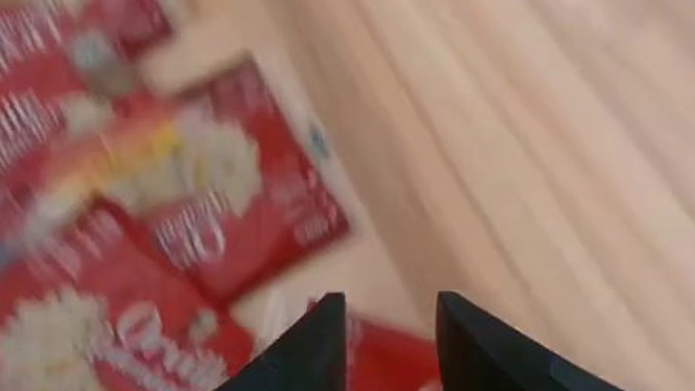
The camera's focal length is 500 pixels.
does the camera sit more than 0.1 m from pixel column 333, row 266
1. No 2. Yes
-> 2
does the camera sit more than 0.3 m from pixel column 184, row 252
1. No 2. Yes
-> 1
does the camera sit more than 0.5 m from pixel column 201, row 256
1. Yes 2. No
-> 2
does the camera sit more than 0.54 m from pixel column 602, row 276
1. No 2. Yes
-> 1
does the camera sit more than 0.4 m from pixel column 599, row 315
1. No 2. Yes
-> 1
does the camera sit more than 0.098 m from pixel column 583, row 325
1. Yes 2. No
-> 1
